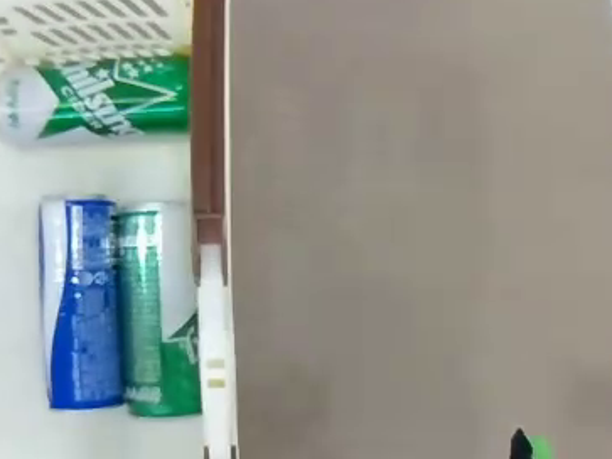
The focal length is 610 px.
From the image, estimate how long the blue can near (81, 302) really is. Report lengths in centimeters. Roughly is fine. approx. 13 centimetres
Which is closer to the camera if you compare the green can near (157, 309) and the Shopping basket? the Shopping basket
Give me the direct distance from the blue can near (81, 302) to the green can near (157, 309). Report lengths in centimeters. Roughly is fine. approx. 5 centimetres
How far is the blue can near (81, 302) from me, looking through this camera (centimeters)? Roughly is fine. approx. 35 centimetres
